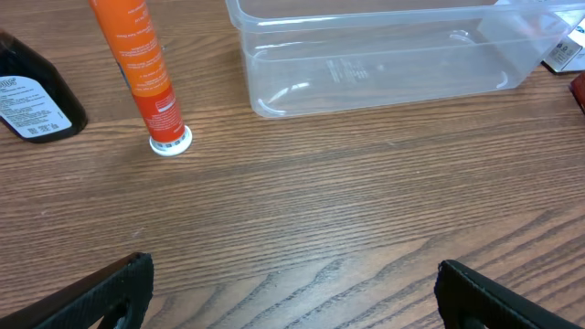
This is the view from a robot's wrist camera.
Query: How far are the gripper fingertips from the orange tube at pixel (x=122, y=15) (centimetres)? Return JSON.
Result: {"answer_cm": 15.6}
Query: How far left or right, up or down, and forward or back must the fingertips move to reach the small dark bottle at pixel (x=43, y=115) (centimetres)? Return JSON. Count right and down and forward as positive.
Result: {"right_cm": -19.3, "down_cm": -0.7, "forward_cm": 15.0}
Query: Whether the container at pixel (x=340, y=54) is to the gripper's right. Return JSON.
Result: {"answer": true}
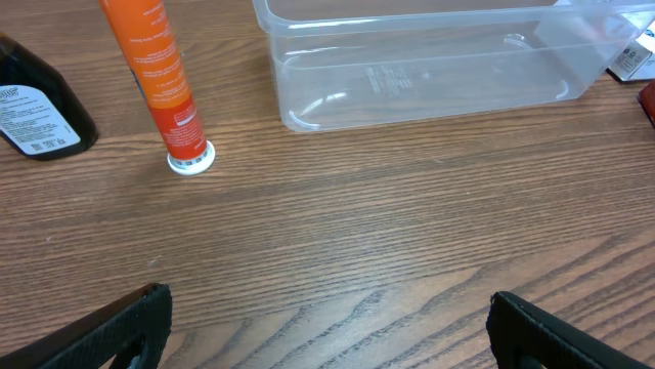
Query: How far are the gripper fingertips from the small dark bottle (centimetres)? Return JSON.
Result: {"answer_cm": 24.4}
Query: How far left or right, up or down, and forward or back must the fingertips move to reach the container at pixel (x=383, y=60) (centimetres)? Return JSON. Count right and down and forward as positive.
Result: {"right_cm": 3.7, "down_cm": -4.9, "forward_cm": 16.8}
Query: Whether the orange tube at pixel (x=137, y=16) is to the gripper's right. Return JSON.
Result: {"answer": false}
